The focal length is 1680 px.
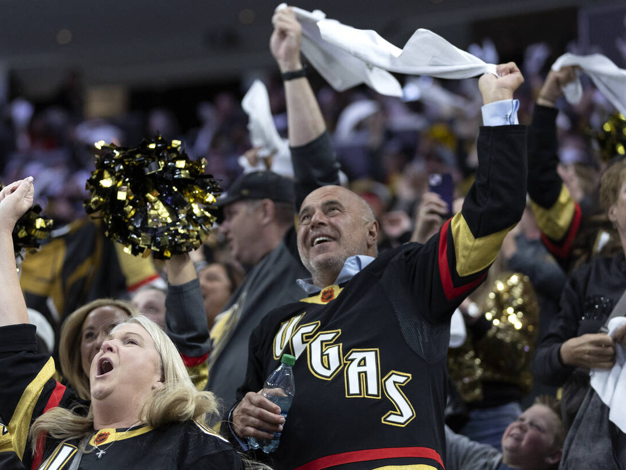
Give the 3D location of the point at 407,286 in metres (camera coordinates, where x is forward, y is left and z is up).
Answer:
(6.09, -0.34, -0.19)

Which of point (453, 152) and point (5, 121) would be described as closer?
point (453, 152)

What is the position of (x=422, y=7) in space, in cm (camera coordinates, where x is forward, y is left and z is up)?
(2654, -172, 359)

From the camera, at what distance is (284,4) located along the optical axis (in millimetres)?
8695

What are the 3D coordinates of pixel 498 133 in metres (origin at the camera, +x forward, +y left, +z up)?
(5.47, -0.61, 0.33)

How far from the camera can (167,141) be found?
272 inches

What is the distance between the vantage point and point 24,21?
1146 inches

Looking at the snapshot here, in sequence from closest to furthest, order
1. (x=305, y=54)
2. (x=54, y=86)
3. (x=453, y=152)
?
(x=305, y=54) → (x=453, y=152) → (x=54, y=86)

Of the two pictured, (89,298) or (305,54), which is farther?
(89,298)

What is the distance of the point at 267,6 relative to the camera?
90.2ft

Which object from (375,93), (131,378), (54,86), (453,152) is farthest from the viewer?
(54,86)

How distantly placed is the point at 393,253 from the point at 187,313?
893mm

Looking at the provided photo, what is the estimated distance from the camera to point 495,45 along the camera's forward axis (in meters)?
23.7

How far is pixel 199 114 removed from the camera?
3033 cm

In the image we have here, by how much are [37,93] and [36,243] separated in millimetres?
24630

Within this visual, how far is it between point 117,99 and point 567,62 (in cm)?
2478

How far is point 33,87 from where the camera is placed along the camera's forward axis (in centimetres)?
3127

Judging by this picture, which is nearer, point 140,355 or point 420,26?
point 140,355

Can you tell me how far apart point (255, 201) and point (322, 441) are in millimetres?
3871

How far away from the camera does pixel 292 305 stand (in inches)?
267

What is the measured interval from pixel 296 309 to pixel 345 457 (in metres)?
1.23

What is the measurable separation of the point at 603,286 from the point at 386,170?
36.8 ft

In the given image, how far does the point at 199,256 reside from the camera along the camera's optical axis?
38.0ft
